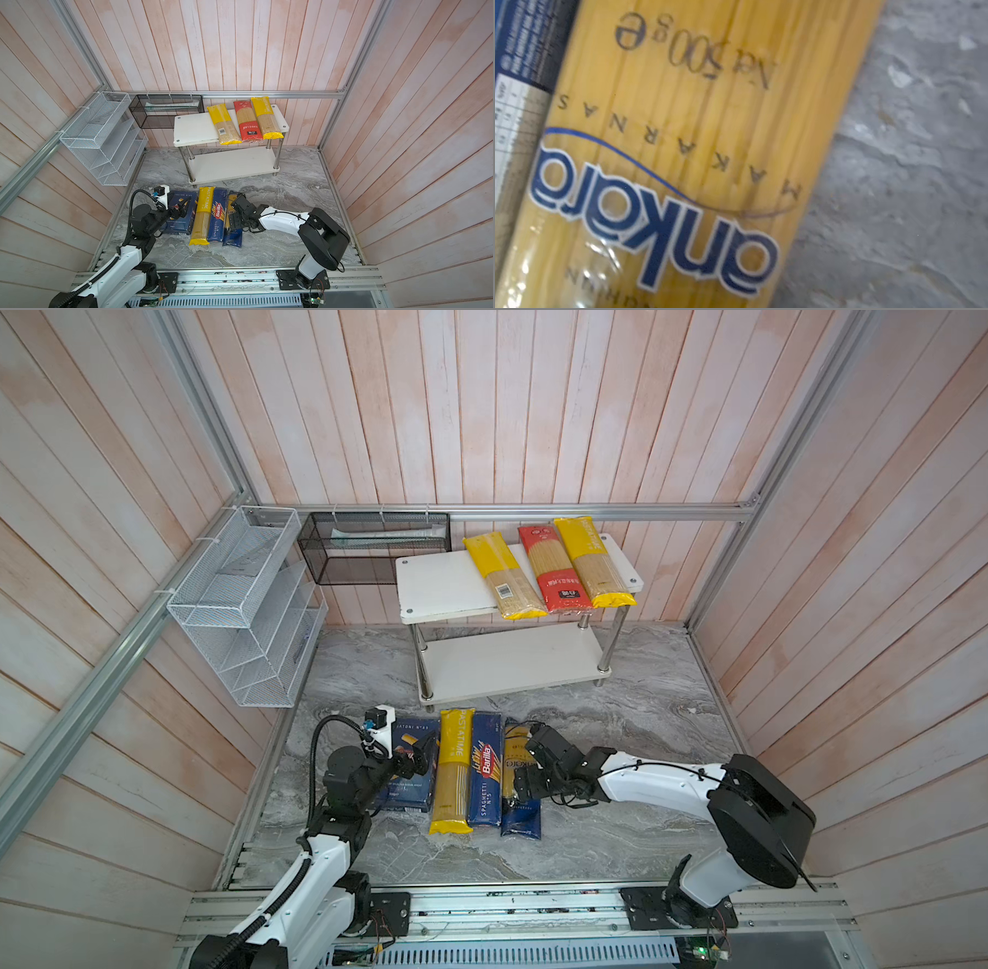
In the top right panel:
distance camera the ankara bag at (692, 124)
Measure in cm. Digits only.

8.9

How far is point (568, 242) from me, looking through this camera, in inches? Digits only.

3.4

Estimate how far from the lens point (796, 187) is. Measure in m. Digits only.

0.094

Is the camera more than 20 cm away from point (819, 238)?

No.

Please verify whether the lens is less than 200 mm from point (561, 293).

Yes.

